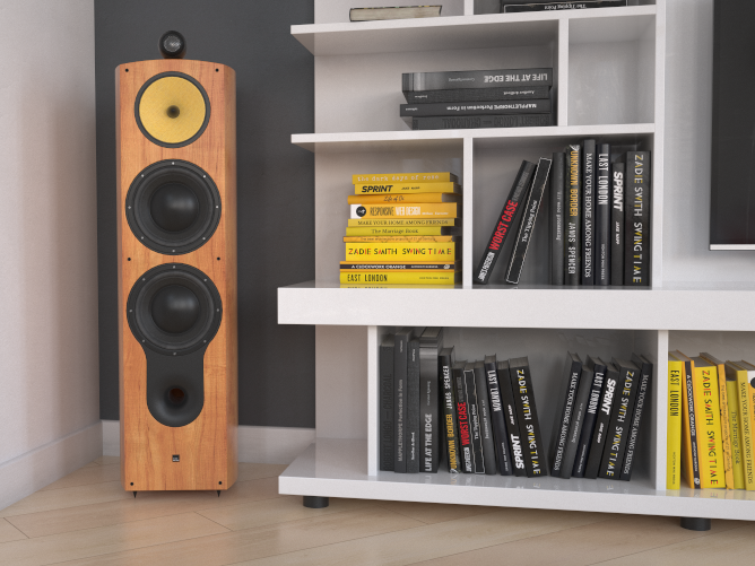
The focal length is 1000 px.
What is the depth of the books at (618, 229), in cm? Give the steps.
Endpoints: (617, 157), (617, 286)
True size ≈ 29.8 cm
Size in the image = 286 - 157 = 129 px
Depth = focal length × true size / size in the image = 1000 × 29.8 / 129 = 231.0 cm
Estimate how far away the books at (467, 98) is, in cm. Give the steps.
Endpoints: (400, 104), (553, 98)
True size ≈ 36.6 cm
Size in the image = √((553 - 400)² + (104 - 98)²) = 153 px
Depth = focal length × true size / size in the image = 1000 × 36.6 / 153 = 239.2 cm
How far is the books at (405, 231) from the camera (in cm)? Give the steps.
Endpoints: (345, 231), (452, 230)
True size ≈ 26.1 cm
Size in the image = √((452 - 345)² + (231 - 230)²) = 107 px
Depth = focal length × true size / size in the image = 1000 × 26.1 / 107 = 243.9 cm
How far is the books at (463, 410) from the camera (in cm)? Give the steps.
Endpoints: (457, 361), (468, 473)
True size ≈ 26.0 cm
Size in the image = √((468 - 457)² + (473 - 361)²) = 113 px
Depth = focal length × true size / size in the image = 1000 × 26.0 / 113 = 230.1 cm
